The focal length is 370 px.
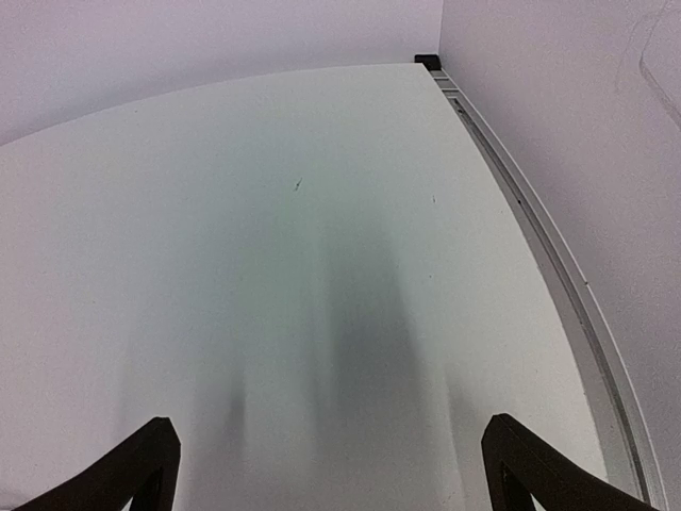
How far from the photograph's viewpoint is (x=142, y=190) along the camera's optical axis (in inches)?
9.99

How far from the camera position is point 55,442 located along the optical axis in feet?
0.449

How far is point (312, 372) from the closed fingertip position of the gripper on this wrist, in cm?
6.9

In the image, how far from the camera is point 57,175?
285mm

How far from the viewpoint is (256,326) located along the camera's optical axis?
0.178 metres

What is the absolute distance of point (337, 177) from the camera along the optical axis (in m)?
0.244

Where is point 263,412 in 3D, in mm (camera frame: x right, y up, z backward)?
(-31, -69, -151)

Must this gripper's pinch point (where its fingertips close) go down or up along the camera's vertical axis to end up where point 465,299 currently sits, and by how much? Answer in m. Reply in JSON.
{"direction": "up", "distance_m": 0.030}

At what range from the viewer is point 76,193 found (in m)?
0.263

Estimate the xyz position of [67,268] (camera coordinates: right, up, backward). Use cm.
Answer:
(-18.6, -0.9, -21.0)

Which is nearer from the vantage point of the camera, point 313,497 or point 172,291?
point 313,497

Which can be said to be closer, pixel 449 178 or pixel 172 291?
pixel 172 291

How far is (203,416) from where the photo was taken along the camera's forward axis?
150mm

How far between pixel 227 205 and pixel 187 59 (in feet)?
0.850

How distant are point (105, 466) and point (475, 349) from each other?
156 mm

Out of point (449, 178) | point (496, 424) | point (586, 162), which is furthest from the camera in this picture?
point (449, 178)

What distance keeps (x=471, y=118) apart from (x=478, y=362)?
235 mm

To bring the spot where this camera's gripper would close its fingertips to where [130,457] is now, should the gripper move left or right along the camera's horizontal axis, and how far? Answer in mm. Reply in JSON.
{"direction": "left", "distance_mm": 48}

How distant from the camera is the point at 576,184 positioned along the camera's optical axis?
20.1cm

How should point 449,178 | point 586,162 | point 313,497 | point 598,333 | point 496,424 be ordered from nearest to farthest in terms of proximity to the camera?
point 496,424 < point 313,497 < point 598,333 < point 586,162 < point 449,178

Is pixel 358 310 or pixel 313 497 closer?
pixel 313 497

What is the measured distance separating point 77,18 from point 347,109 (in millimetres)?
345

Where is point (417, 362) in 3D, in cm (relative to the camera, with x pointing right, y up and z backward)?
(3.9, -4.9, -16.1)

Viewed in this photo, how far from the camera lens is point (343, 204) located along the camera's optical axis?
0.228 meters

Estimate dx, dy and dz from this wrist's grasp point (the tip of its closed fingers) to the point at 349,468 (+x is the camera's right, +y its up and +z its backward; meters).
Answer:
(0.008, -0.036, -0.040)

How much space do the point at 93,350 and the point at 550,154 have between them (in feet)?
1.055

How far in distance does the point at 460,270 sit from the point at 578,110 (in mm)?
135
